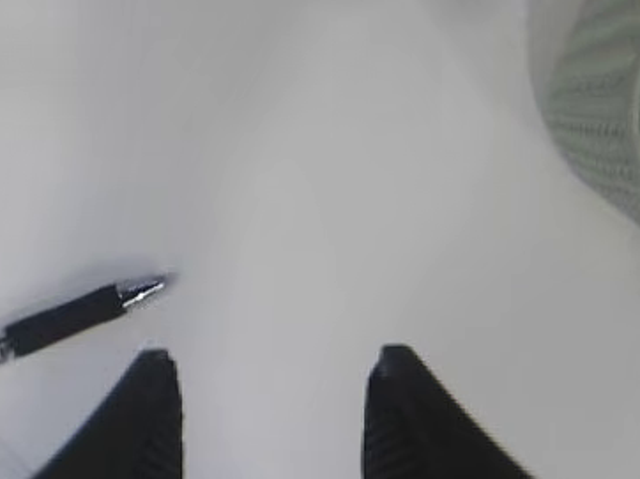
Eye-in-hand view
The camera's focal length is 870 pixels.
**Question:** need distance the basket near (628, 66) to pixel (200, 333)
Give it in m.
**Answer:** 0.160 m.

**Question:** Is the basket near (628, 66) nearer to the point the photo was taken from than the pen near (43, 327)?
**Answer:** Yep.

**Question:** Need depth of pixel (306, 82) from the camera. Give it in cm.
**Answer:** 29.2 cm.

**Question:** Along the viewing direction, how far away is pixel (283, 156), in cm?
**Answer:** 29.4 cm.

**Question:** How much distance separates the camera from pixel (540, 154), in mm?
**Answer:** 304 mm.

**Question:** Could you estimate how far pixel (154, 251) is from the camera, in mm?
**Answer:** 292 mm.

